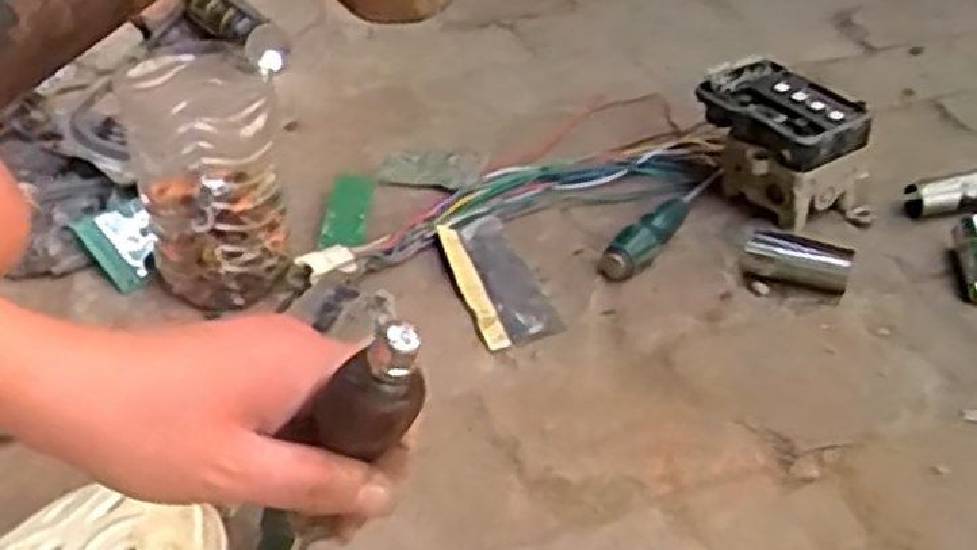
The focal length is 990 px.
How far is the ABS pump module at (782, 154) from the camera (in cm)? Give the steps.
Edges: (705, 117), (872, 117)
Physical span: about 13.3 cm
Span in pixels = 872 - 705 = 167 px
Distance = focal length * physical span / span in pixels = 990 * 13.3 / 167 = 78.8 cm
